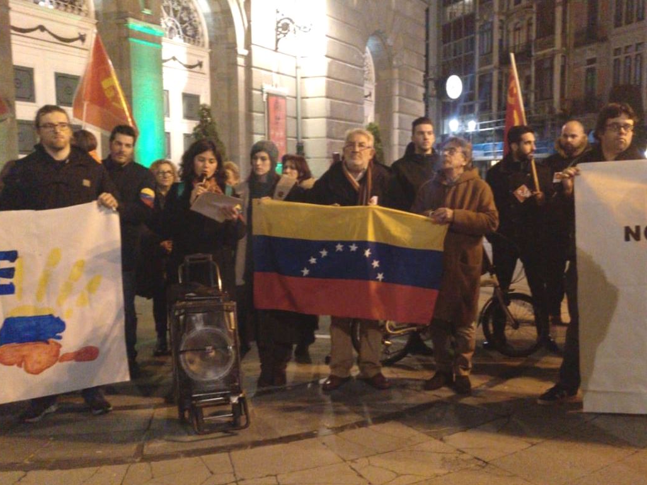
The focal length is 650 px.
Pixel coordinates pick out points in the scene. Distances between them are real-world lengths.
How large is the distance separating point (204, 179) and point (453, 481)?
9.03 feet

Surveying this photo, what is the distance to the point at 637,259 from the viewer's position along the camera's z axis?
4.06 m

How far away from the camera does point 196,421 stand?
4.12m

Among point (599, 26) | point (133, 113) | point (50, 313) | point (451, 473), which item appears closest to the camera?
point (451, 473)

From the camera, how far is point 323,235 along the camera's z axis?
15.9 feet

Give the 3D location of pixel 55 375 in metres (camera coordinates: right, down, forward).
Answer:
(-1.84, 0.92, 4.50)

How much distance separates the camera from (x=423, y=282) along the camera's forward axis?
4.69 metres

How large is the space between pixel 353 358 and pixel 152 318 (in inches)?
133

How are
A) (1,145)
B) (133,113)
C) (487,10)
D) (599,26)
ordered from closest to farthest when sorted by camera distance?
(1,145)
(133,113)
(599,26)
(487,10)

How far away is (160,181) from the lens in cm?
690

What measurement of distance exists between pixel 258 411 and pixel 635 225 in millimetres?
2839

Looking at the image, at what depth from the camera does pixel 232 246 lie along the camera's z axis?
5.04m

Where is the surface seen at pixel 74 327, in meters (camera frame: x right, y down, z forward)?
(-1.74, 0.59, 4.58)

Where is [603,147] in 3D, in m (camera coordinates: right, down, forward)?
(2.01, -0.68, 4.57)

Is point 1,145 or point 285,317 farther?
point 1,145

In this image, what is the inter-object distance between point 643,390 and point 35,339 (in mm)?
4036

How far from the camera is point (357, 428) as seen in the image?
430cm

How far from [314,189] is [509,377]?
2.26 meters

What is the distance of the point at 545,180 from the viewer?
5866 mm

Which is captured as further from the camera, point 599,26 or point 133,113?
point 599,26

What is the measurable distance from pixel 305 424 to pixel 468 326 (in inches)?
56.5

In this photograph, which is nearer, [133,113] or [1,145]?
[1,145]

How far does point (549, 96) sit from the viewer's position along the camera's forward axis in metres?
45.5
